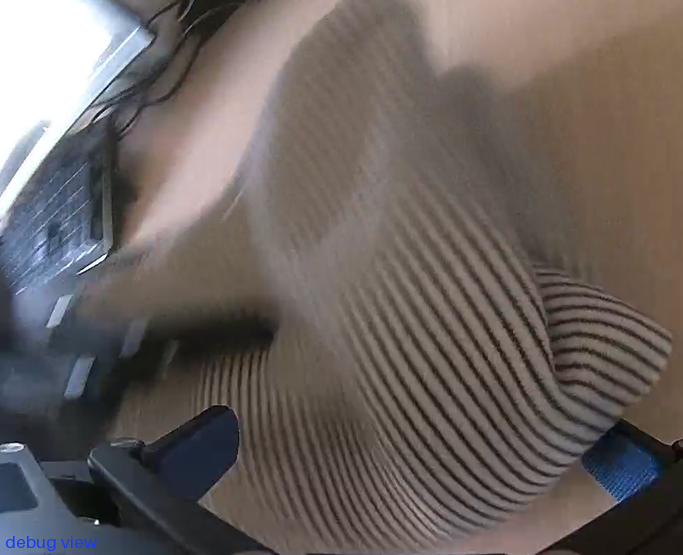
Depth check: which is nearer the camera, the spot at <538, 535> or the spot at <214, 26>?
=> The spot at <538, 535>.
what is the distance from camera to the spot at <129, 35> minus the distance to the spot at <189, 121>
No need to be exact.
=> -0.13 metres.
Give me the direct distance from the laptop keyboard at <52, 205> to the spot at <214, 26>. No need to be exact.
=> 0.26 metres.
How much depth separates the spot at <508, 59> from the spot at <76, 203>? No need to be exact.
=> 0.26 metres.
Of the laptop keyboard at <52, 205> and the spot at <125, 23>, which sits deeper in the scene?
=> The laptop keyboard at <52, 205>.
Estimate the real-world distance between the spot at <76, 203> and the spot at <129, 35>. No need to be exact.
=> 0.23 metres.
